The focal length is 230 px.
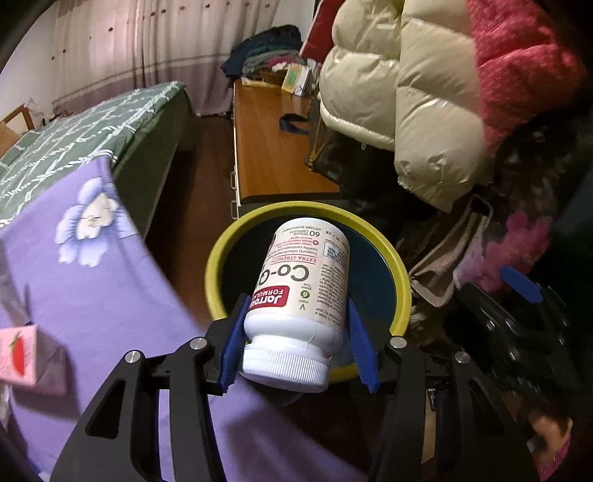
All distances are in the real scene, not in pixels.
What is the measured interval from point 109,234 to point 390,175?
38.6 centimetres

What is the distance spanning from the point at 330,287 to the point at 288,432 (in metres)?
0.095

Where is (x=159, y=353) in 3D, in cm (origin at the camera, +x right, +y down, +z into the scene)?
(-9.2, 7.5, 12.4)

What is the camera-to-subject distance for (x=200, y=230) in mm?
1213

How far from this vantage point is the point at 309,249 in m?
0.107

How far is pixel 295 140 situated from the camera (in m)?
0.732

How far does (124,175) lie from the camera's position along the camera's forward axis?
0.651 m

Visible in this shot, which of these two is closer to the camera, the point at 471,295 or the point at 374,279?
the point at 471,295

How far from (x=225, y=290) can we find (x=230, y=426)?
15.9cm

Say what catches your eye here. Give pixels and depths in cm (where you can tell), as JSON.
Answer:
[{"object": "purple flowered cloth", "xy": [111, 282], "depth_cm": 14.9}, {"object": "pink carton", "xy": [22, 356]}, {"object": "wooden desk", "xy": [267, 148], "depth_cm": 67.2}, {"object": "white supplement bottle", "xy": [300, 293], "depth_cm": 9.1}]

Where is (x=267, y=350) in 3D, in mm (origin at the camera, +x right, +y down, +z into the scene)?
(-10, 39, 79)

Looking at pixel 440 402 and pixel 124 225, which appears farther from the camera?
pixel 124 225

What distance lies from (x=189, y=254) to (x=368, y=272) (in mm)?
1015

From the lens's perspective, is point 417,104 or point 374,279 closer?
point 417,104

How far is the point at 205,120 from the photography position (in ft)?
7.358

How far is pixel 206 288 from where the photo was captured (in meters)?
0.215

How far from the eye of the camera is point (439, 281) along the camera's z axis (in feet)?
0.908

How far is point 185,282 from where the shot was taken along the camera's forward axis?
0.988 meters
